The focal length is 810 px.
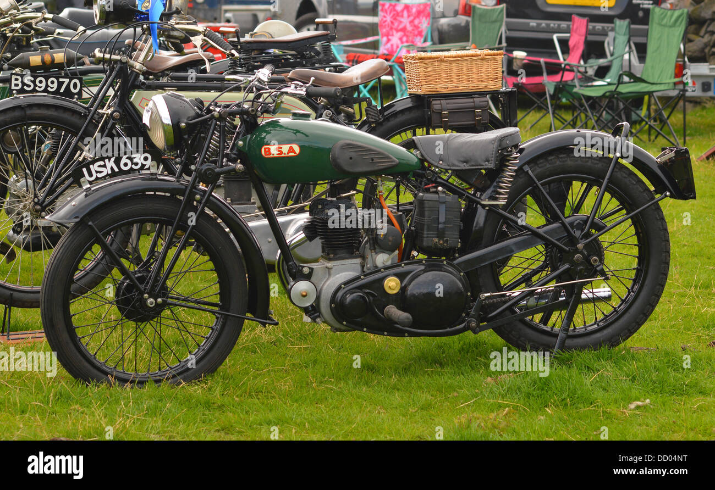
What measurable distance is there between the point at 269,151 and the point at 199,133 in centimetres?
38

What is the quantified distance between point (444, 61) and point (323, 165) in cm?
157

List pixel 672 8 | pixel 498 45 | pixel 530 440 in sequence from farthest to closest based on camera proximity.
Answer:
pixel 672 8 > pixel 498 45 > pixel 530 440

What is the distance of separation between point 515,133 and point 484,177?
248 millimetres

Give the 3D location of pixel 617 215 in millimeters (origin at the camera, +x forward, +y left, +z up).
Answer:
(4023, -1296, 147)

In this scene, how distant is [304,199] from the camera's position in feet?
15.4

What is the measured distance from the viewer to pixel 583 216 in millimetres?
3779

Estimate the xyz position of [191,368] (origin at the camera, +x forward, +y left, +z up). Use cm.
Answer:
(361, 74, -55)

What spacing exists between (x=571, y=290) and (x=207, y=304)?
5.59 ft

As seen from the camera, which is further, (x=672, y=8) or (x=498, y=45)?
(x=672, y=8)

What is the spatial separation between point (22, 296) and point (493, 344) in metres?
2.60

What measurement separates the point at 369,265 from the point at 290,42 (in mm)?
2182

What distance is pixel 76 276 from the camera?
450 cm

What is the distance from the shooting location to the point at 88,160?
4086 mm

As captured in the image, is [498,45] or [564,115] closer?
[498,45]

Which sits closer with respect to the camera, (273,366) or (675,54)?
(273,366)

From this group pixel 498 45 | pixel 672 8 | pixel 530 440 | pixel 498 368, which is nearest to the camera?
pixel 530 440

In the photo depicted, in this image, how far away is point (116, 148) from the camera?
4328mm

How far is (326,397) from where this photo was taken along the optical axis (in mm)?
3652

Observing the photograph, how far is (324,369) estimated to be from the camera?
13.0ft

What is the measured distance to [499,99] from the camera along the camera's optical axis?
518 centimetres

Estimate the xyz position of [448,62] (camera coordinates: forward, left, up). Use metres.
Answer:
(4.72, -0.53, 1.07)

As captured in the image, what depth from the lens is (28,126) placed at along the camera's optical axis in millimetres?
4438
